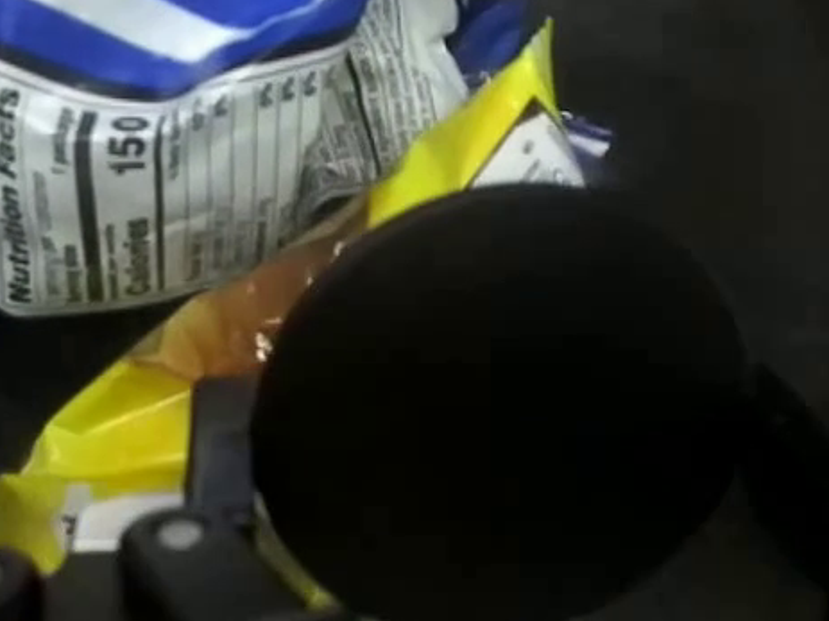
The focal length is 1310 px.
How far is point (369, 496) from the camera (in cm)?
15.4
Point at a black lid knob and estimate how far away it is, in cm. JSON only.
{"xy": [504, 394], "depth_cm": 15.1}
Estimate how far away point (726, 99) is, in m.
0.272
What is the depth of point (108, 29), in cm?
19.8
